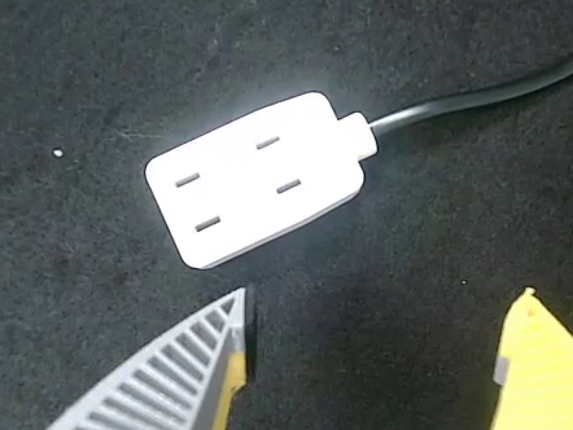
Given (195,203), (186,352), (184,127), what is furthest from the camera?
(184,127)

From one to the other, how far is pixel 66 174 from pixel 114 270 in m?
0.03

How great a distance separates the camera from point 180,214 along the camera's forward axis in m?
0.14

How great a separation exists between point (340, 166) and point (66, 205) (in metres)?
0.08

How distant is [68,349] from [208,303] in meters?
0.04

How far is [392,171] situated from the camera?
0.16 metres

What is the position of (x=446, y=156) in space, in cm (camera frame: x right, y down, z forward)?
(4.4, -1.6, 16.2)

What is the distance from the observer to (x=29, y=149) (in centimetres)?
16.3

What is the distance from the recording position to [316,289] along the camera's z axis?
16.0cm

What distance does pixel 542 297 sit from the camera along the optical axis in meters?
0.16

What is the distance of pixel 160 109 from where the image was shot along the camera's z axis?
163 mm

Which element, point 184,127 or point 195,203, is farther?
point 184,127

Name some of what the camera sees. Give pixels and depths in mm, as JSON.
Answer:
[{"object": "white outlet socket", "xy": [258, 179], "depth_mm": 143}]

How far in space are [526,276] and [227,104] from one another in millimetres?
94

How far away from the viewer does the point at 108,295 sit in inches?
6.28

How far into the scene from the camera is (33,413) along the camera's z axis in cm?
15.7

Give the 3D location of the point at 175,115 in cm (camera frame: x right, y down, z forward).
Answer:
(-3.1, -2.7, 16.3)
